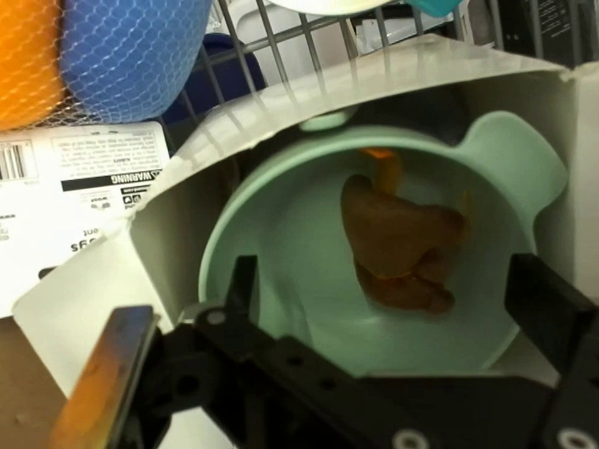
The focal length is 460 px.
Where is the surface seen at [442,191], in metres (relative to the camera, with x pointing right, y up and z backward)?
(0.053, 0.012, -0.170)

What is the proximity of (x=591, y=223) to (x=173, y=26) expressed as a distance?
169mm

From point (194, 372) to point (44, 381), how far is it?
127mm

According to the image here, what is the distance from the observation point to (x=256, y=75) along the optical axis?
270mm

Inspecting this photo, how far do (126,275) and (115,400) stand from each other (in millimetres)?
79

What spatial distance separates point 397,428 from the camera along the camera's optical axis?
7.1 centimetres

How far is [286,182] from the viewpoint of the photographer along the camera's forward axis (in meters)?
0.185

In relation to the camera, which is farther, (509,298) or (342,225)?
(342,225)

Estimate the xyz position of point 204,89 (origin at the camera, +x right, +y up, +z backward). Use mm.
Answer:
(-55, 79, -266)

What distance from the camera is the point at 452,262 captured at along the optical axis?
0.180m

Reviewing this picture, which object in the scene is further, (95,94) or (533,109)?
(95,94)

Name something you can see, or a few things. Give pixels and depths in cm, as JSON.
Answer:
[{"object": "pale green pot", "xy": [297, 249], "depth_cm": 20.5}]

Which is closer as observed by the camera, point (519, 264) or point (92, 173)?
point (519, 264)

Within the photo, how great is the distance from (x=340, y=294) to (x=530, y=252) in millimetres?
85

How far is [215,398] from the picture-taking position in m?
0.116

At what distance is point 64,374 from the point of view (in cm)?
14.7

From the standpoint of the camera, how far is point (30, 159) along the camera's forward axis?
19.7 centimetres

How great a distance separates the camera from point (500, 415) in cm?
8.5
